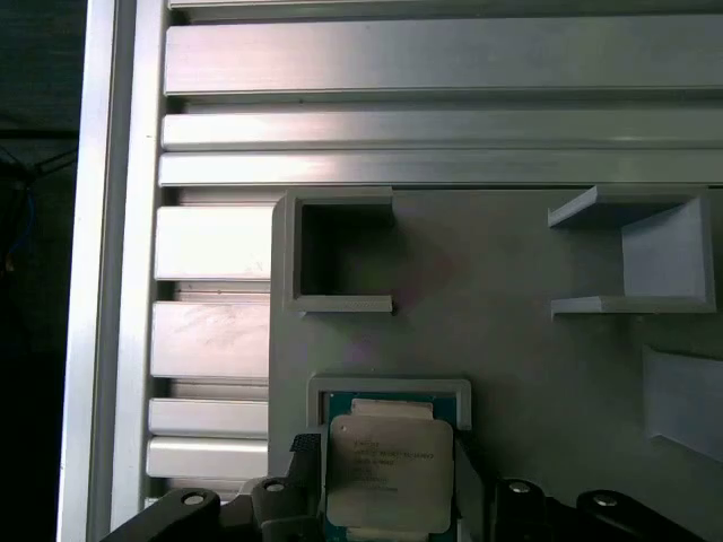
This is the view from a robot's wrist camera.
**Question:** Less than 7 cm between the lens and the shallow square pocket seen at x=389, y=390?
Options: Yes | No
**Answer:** No

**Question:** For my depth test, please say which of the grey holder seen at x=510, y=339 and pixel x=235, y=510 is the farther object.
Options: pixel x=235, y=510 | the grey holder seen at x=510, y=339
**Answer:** the grey holder seen at x=510, y=339

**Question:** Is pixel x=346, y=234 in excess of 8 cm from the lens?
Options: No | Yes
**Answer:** Yes

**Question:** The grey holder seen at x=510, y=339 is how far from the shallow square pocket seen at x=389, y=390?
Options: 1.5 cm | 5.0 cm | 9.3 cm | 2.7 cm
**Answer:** 5.0 cm

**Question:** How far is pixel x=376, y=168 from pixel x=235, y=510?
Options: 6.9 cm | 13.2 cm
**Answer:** 13.2 cm

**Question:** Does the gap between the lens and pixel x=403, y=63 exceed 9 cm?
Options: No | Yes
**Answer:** Yes

